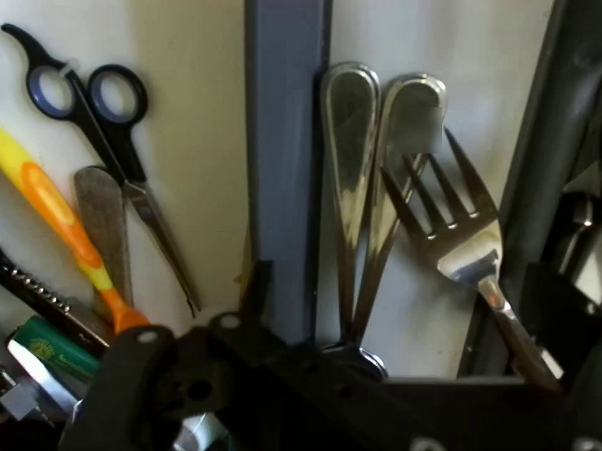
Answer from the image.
> How far is the shiny silver four-tined fork @ column 471, row 250 from me, looking through this camera? Reply in plain English.
Its depth is about 21.1cm.
> How far is the dark grey divided plastic tray @ column 289, row 157 from me, looking through this camera? Reply in plain English.
Its depth is about 18.8cm.
> How far is the point at column 113, row 76 from me, looking through this camera? Reply in plain English.
Its depth is about 21.9cm.
